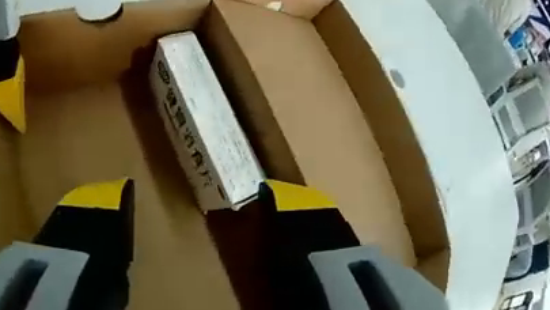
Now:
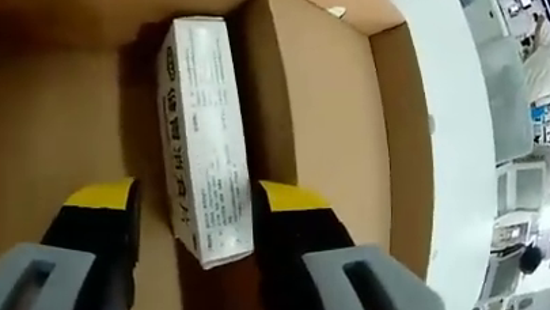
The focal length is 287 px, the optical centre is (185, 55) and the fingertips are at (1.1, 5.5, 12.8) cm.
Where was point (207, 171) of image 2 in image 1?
[213, 134]
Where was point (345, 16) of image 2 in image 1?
[284, 8]
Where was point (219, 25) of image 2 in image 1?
[190, 36]
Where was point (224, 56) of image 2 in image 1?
[201, 57]
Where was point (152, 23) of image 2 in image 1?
[142, 47]
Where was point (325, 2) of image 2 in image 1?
[263, 1]
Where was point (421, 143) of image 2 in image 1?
[390, 97]
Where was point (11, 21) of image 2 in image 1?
[35, 70]
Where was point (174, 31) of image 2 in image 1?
[160, 48]
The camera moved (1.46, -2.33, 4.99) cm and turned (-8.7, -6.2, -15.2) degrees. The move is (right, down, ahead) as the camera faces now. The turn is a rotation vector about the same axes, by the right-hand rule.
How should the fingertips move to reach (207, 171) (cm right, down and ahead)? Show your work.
Same point in image 1: (213, 134)
Lens distortion: small
Corrected for the turn = (213, 134) rotated by (8.7, 6.2, 15.2) degrees = (227, 98)
Shift in y = 98 − 171 = -73 px
Pixels from centre = 98 − 55 = 43 px
Depth = (focal length × move down − pixels from centre × move ahead) ÷ shift = (287 × (-2.33) − 43 × 4.99) ÷ (-73) = (-668.71 − 214.57) ÷ (-73) = -883.28 ÷ (-73) = 12.1 cm
Right of the camera ≈ 0.9 cm
Down from the camera ≈ 5.2 cm
From the fingertips = (right, down, depth) − fingertips = (0.9, 5.2, 12.1) − (1.1, 5.5, 12.8) = (-0.2, -0.3, -0.7) cm
Between the fingers? yes
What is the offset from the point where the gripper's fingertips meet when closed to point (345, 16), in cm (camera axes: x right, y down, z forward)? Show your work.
Same point in image 1: (284, 8)
Lens distortion: too large to triangulate
Estimated depth ≈ 17.4 cm
Right of the camera ≈ 11.0 cm
Down from the camera ≈ -2.6 cm
From the fingertips = (right, down, depth) − fingertips = (11.0, -2.6, 17.4) − (1.1, 5.5, 12.8) = (9.9, -8.1, 4.6) cm
Between the fingers? no
